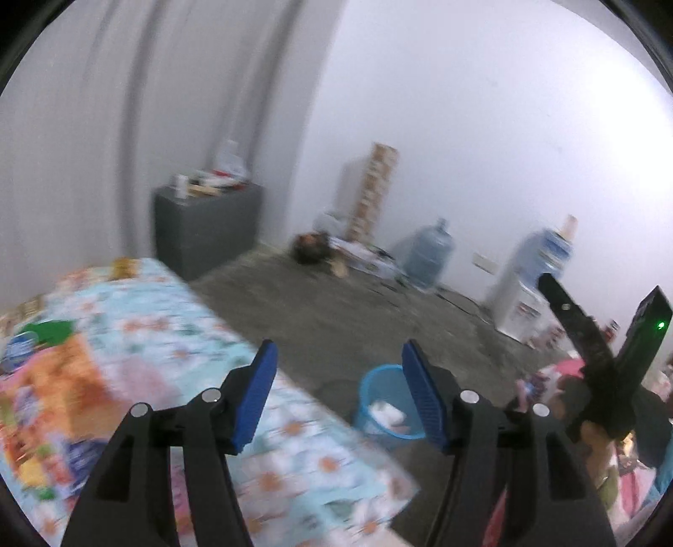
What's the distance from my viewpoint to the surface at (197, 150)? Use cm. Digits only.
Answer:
109.4
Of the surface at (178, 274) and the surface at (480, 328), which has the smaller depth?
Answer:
surface at (178, 274)
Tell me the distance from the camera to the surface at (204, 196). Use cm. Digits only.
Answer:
102.5
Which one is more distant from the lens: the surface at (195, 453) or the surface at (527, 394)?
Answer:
surface at (527, 394)
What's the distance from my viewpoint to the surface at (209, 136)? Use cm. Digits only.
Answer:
111.6
